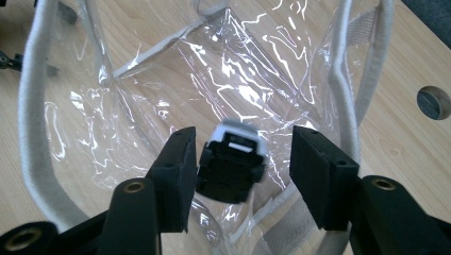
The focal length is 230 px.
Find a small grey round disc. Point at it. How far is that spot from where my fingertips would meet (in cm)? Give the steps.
Where the fingertips would meet: pixel (243, 140), depth ≈ 11.2 cm
Small grey round disc: pixel (433, 102), depth ≈ 31.5 cm
Ahead = object depth - fingertip depth = 31.5 - 11.2 = 20.3 cm
Right of the fingertips ≈ 27.7 cm
Down from the fingertips ≈ -4.1 cm
Straight-line distance = sqrt(ahead^2 + right^2 + down^2) = sqrt(20.3^2 + 27.7^2 + (-4.1)^2) = 34.6 cm
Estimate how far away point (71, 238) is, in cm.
5.8
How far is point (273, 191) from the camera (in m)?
0.264
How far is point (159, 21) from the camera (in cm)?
31.3
